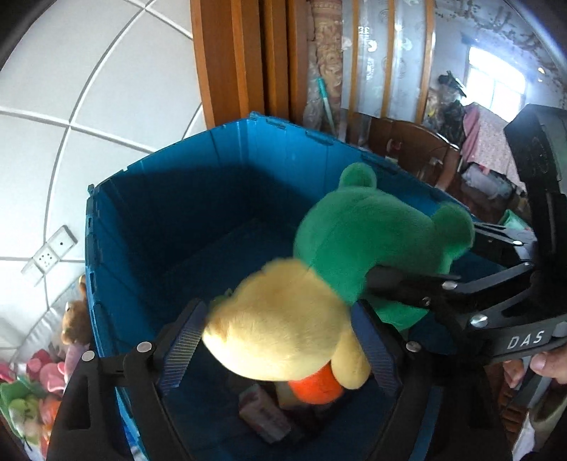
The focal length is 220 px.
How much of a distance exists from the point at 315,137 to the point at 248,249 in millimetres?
329

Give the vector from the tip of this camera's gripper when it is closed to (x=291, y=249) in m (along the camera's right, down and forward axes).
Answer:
(0.032, -0.016, 0.430)

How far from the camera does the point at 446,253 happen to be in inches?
4.34

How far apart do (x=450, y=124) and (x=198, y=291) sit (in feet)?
12.034

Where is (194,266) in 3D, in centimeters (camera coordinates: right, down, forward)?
(-21.7, 6.1, 52.9)

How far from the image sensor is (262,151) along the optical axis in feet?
1.547

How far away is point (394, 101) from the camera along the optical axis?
3.143 ft

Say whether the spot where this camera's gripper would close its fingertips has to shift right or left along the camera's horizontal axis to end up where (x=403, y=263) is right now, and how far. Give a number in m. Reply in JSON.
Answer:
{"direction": "right", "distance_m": 0.070}

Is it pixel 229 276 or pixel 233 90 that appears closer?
pixel 229 276

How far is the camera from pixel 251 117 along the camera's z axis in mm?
448

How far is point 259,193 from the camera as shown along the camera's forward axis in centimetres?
56.7

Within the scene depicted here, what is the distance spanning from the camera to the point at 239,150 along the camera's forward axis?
1.612 ft

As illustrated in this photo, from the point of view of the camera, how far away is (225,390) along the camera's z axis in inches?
11.08

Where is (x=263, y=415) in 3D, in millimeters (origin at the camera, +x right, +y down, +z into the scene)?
(-22, 235, 229)

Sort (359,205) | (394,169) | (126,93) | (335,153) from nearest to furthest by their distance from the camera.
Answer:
1. (359,205)
2. (394,169)
3. (335,153)
4. (126,93)

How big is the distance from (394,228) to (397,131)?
1001mm

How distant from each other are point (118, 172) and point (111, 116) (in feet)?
1.000

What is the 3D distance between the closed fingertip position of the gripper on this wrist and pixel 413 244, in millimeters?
87

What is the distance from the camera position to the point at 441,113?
84.82 inches

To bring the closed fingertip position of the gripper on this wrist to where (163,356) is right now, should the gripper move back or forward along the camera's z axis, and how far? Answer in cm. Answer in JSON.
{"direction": "back", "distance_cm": 6.1}

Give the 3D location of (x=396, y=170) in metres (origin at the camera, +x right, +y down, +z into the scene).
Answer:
(0.163, -0.099, 0.261)

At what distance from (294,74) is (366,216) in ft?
2.986

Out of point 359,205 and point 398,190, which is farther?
point 398,190

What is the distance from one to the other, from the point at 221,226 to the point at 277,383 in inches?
16.53

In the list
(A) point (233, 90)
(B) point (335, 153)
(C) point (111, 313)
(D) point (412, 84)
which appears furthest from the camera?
(D) point (412, 84)

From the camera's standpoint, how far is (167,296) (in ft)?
1.316
